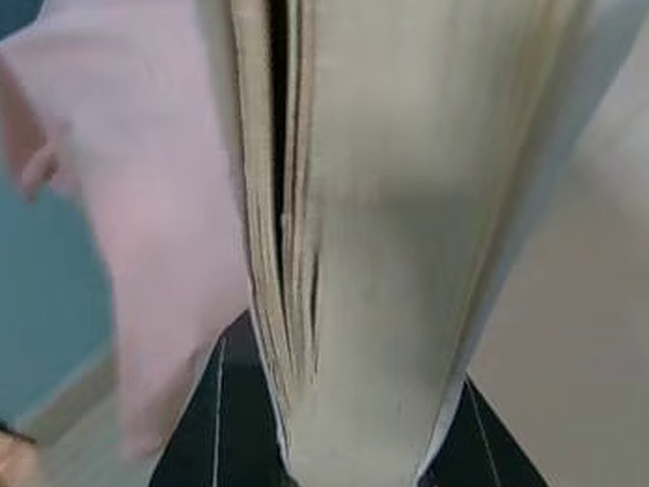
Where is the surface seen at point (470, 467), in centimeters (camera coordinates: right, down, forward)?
(1.4, 2.1, 7.3)

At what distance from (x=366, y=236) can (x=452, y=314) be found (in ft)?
0.033

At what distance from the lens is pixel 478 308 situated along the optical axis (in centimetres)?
6.3

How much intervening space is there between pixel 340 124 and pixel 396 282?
0.013 m

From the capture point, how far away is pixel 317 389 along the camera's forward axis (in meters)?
0.065

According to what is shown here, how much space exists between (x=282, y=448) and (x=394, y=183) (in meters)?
0.029

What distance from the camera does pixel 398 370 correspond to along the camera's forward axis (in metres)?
0.064

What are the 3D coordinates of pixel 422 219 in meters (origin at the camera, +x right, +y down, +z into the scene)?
(0.007, -0.002, 0.058)

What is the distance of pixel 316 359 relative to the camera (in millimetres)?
64

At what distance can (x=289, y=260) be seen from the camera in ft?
0.200

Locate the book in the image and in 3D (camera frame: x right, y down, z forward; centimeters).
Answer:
[411, 124], at (0.6, -0.9, 5.6)

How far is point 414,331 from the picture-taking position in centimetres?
6.2

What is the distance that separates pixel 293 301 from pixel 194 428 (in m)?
0.021

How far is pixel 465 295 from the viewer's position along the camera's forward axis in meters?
0.062

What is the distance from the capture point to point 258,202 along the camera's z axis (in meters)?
0.061
